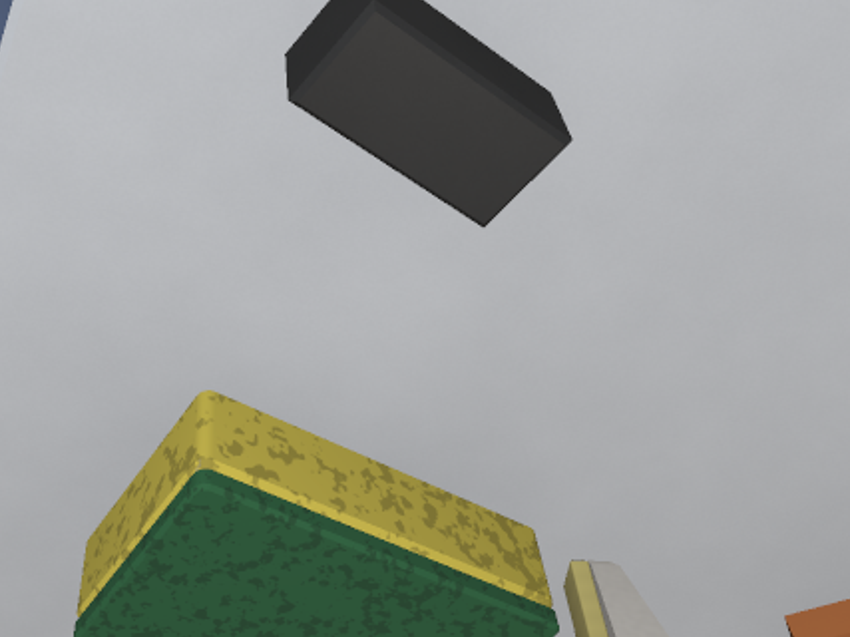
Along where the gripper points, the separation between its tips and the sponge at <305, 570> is 0.09 m.
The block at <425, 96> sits 0.20 m from the camera.
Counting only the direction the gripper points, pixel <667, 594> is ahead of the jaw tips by 0.12 m.
